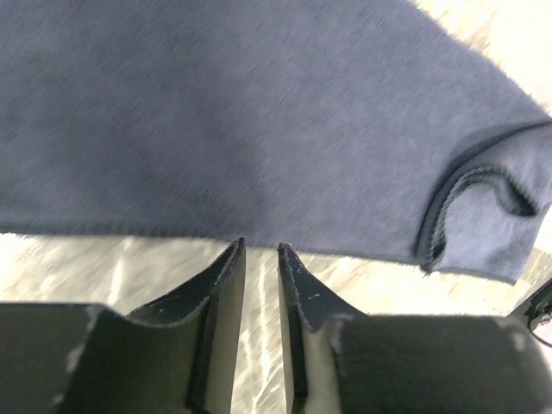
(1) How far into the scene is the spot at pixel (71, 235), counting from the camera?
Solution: 0.133 m
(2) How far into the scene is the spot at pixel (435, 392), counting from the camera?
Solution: 0.029 m
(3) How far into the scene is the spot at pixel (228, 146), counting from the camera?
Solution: 0.149 m
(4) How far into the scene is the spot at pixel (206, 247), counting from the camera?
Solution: 0.167 m
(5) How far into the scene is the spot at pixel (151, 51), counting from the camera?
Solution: 0.118 m
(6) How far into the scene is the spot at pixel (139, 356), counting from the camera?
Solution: 0.041 m
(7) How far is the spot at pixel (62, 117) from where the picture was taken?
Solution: 0.114 m
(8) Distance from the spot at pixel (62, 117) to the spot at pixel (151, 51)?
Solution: 0.038 m
